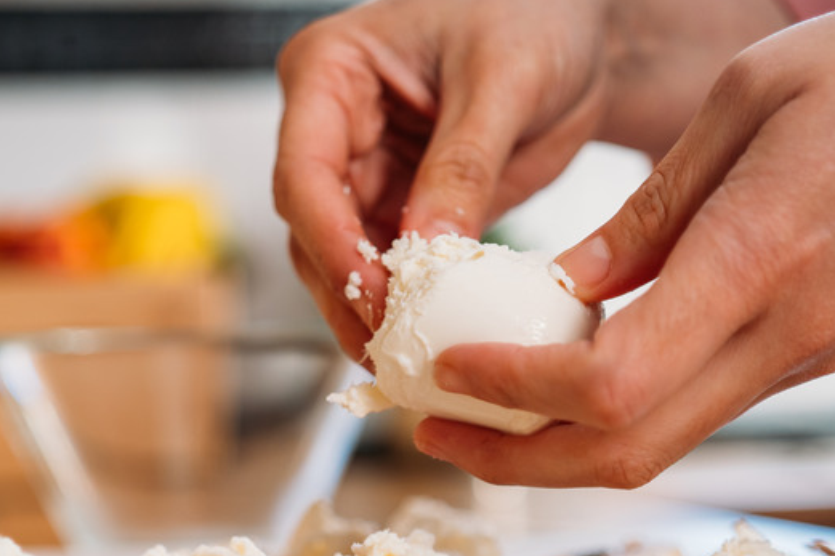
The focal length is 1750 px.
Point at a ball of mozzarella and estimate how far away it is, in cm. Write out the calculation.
Pixel: (462, 316)
Edge pixels: (337, 396), (561, 281)
Size in the image = sqrt((561 - 337)^2 + (396 - 281)^2) = 252 px
Real size ≈ 6.8 cm
Depth = focal length * real size / size in the image = 1750 * 6.8 / 252 = 47.2 cm
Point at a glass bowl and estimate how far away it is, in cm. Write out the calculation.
Pixel: (177, 428)
Edge pixels: (7, 419), (353, 438)
Size in the image = sqrt((353 - 7)^2 + (438 - 419)^2) = 347 px
Real size ≈ 14.5 cm
Depth = focal length * real size / size in the image = 1750 * 14.5 / 347 = 73.1 cm
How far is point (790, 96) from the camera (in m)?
0.430
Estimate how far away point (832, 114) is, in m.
0.422
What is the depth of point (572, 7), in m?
0.562
